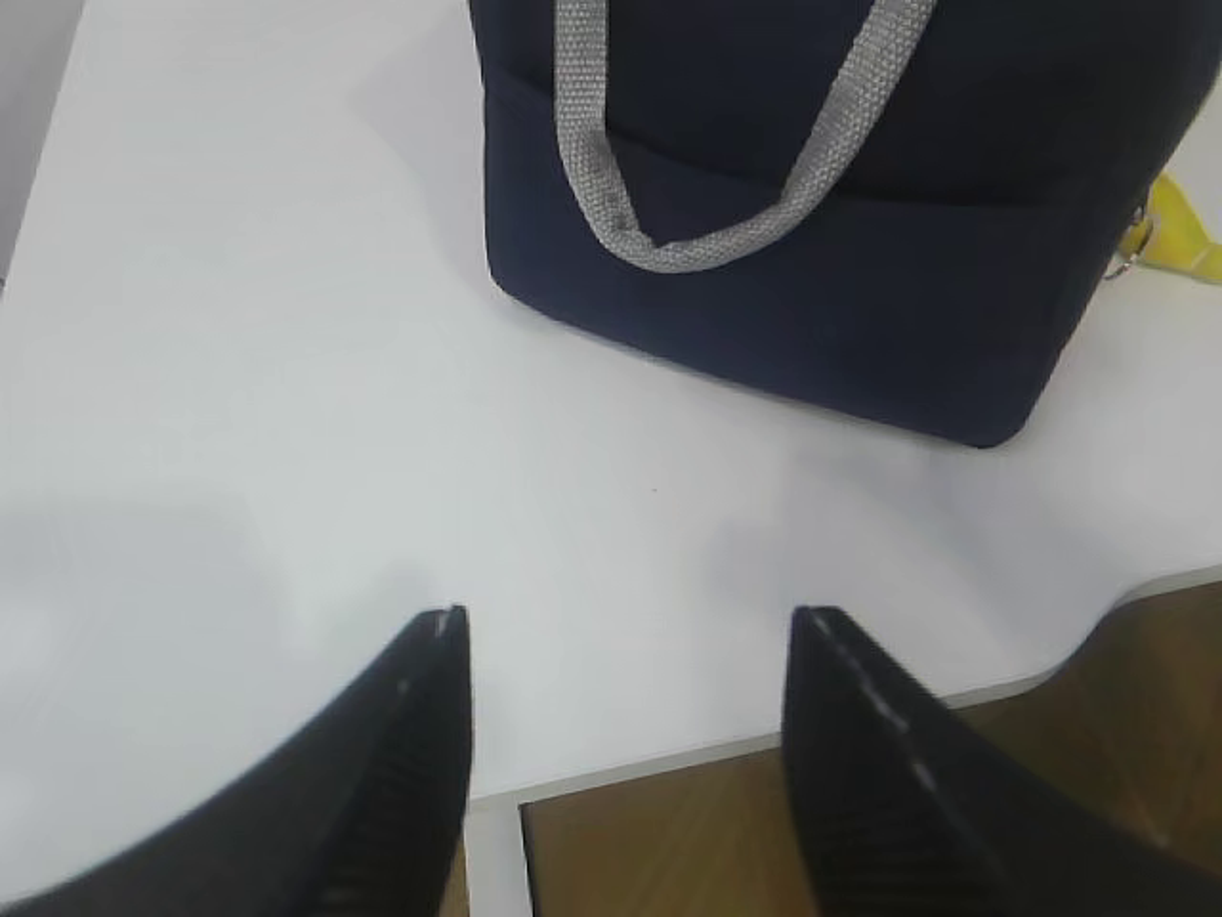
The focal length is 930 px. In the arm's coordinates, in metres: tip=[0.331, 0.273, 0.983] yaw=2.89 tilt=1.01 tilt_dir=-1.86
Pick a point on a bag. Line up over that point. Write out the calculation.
Bag: at (821, 285)
Going straight down, the gripper lands: below the image
Offset right in the image: about 0.067 m
Offset up in the image: about 0.169 m
Image right, in the arm's axes = (cos(yaw), sin(yaw)) = (cos(2.89), sin(2.89)) = (-0.969, 0.249)
Image up, in the arm's axes = (-sin(yaw), cos(yaw)) = (-0.249, -0.969)
Move = offset right * image right + offset up * image up = 0.067 * (-0.969, 0.249) + 0.169 * (-0.249, -0.969) = (-0.107, -0.147) m
New position = tip + move = (0.331, 0.273) + (-0.107, -0.147) = (0.224, 0.126) m
Distance to move = sqrt((-0.107)^2 + (-0.147)^2) = 0.182 m
Lined up already (within 0.02 m)? 0.182 >= 0.02, so no
